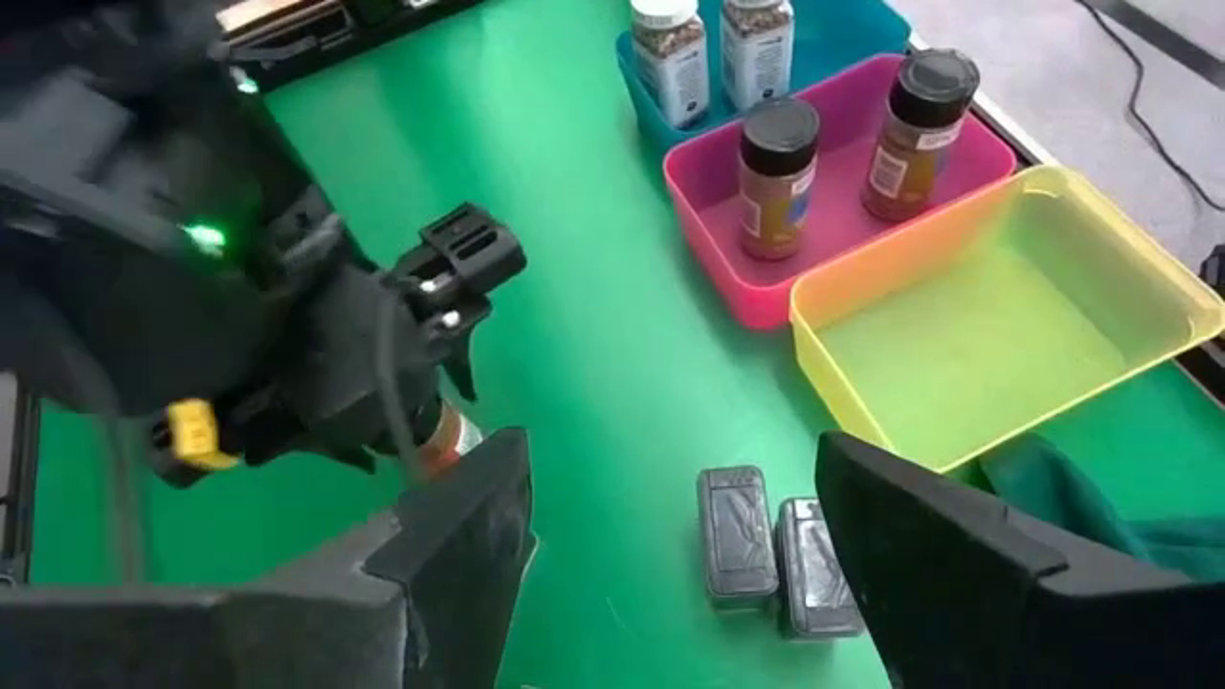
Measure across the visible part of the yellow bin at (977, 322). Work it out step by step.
Physical span ≈ 13.6 cm
Edge pixels: (947, 207), (1052, 415)
Apparent span = √((1052 - 947)² + (415 - 207)²) = 233 px
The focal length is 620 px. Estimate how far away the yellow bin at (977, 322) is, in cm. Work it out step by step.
Depth = focal length · physical span / apparent span = 620 · 13.6 / 233 = 36.2 cm
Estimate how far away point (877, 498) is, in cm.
8.7
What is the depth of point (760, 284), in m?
0.43
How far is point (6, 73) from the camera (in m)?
0.15
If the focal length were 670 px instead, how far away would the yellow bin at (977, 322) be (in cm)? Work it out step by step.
Depth = focal length · physical span / apparent span = 670 · 13.6 / 233 = 39.1 cm
